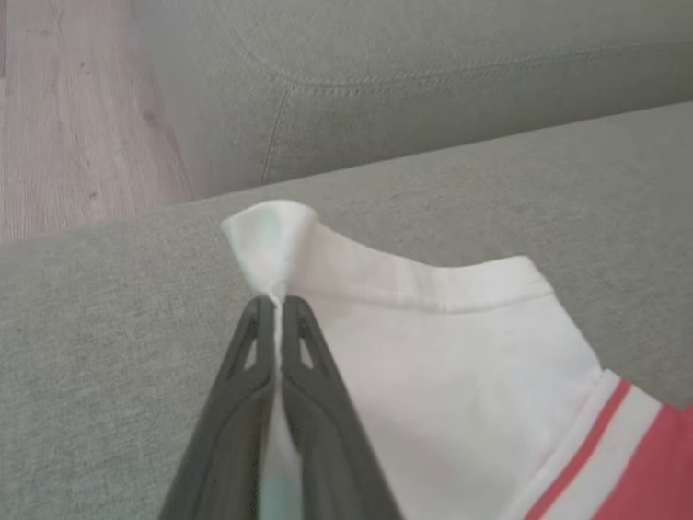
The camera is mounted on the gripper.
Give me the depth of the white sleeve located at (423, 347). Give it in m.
~0.165 m
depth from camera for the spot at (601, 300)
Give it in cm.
~19.5 cm
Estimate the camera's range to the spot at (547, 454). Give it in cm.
~15.0 cm
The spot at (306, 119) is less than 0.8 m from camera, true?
yep
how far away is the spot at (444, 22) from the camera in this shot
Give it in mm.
~374 mm
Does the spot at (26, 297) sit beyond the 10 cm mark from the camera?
yep
